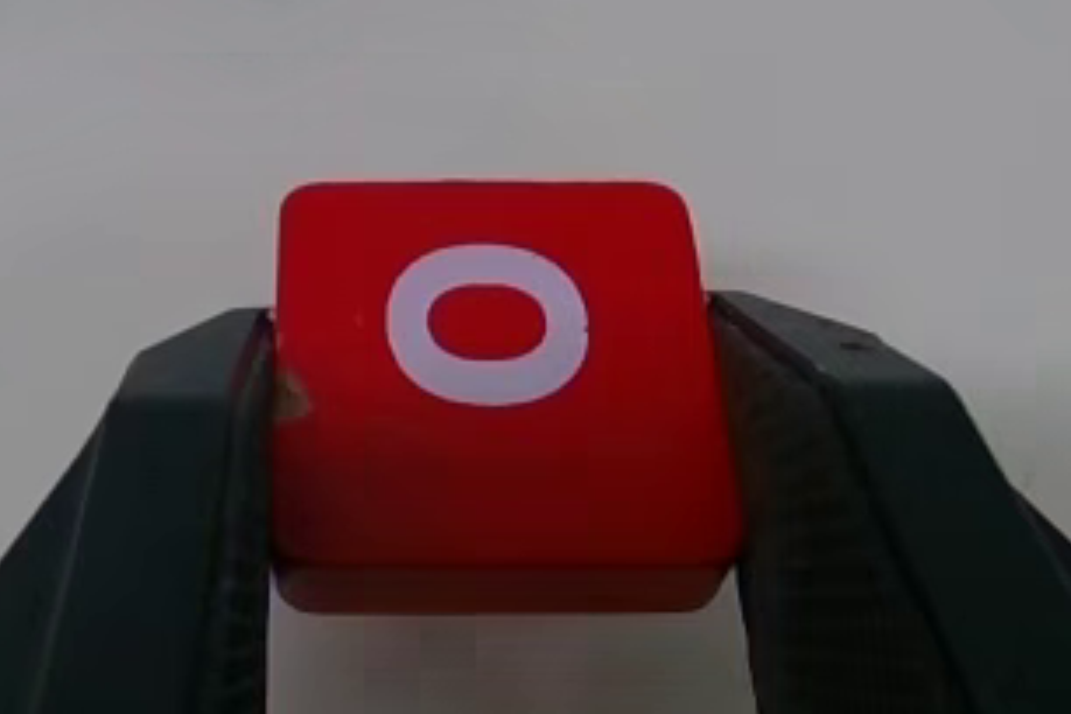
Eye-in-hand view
A gripper closing on the red block at (498, 439) needs an opening of about 3 centimeters.
From where the picture was taken, the red block at (498, 439) is about 9 centimeters away.
